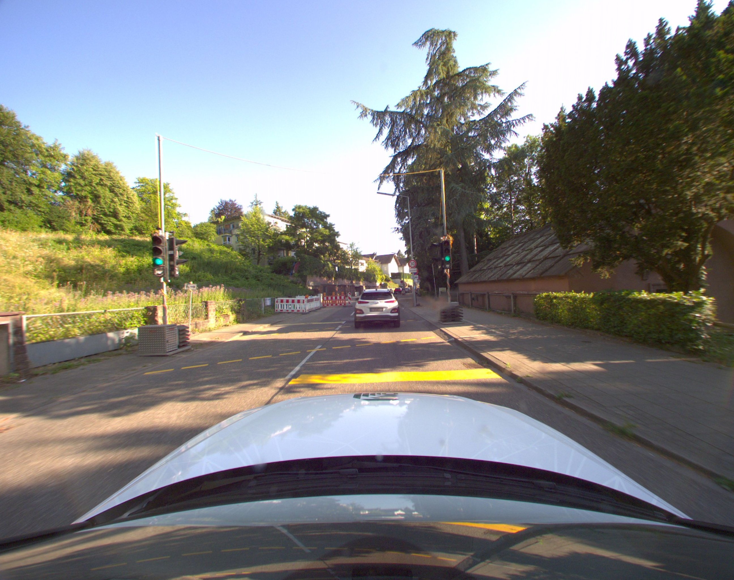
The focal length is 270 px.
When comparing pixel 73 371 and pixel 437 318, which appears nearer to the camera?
pixel 73 371

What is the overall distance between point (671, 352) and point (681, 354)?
0.59 ft

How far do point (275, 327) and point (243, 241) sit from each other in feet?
120

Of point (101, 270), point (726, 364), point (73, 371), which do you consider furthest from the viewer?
point (101, 270)

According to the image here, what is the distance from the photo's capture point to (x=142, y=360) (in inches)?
276

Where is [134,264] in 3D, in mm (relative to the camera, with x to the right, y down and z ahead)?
(-17794, -1749, 20571)

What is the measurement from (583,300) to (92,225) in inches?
2411

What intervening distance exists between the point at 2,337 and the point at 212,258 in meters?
27.8

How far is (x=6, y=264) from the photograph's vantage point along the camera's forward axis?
14.5m

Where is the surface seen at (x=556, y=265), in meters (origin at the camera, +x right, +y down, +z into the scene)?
(7.44, -0.93, 11.10)

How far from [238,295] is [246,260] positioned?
29.2 m

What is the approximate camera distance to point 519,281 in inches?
527

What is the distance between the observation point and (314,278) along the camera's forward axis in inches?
1509

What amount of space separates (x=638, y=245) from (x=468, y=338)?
14.2ft

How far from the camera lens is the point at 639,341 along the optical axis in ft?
19.6

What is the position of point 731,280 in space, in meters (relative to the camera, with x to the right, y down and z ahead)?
(13.94, -0.30, 10.66)

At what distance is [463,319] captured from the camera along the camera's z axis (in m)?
11.6

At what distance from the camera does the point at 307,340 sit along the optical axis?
8846 mm

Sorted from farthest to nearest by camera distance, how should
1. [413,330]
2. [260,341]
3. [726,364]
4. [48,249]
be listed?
[48,249] > [413,330] > [260,341] > [726,364]

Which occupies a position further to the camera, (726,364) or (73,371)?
(73,371)

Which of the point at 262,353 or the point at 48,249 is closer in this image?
the point at 262,353

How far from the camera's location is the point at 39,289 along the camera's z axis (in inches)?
558

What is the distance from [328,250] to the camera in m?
43.2
